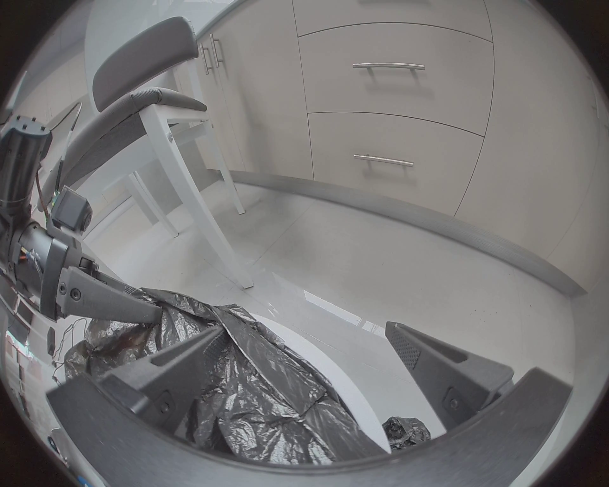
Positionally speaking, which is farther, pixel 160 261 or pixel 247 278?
pixel 160 261

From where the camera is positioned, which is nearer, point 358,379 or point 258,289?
point 358,379

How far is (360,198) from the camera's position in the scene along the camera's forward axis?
1.835 ft

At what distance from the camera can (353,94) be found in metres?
0.30

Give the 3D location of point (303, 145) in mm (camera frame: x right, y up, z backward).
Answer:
(-3, 312, -478)

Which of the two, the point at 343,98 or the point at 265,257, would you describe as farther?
the point at 265,257

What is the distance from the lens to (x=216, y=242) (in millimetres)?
290

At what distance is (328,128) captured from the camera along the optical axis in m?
0.40

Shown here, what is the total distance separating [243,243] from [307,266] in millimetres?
242

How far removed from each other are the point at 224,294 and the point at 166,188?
790 mm

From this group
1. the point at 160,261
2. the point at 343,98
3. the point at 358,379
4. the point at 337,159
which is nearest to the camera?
the point at 358,379

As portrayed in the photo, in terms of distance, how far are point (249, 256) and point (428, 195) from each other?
54.1 cm

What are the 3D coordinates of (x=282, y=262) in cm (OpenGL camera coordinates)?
(-6.2, -5.5, -45.8)

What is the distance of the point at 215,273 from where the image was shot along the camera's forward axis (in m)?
0.46

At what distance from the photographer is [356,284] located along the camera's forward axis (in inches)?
15.12

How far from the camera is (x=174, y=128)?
639mm

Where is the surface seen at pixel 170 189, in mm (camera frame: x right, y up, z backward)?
(-777, 312, -758)

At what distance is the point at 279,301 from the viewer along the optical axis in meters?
0.38

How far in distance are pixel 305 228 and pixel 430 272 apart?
1.311 feet

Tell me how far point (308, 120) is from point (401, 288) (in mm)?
518

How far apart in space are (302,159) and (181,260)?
564mm

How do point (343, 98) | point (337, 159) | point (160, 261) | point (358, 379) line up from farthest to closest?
point (160, 261)
point (337, 159)
point (343, 98)
point (358, 379)

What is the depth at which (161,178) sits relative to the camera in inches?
27.17
